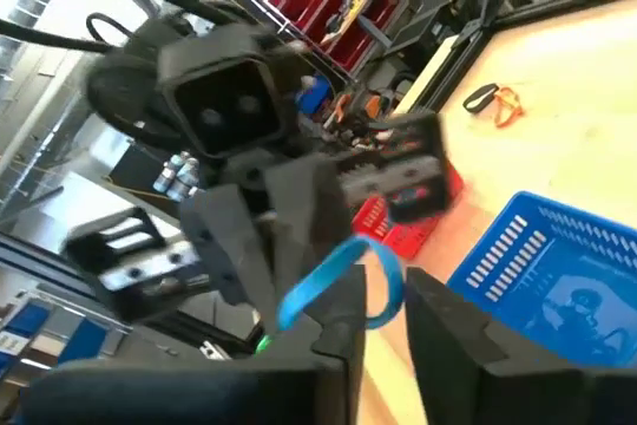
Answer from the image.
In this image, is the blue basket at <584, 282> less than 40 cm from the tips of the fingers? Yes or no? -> yes
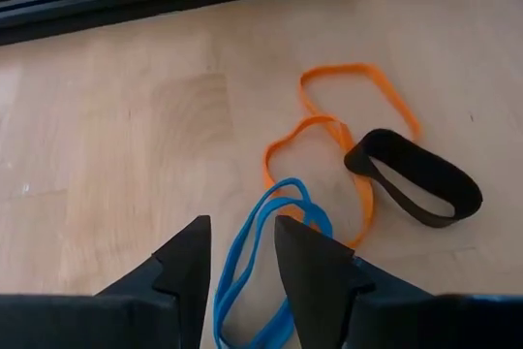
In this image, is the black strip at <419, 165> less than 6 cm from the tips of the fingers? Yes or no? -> no
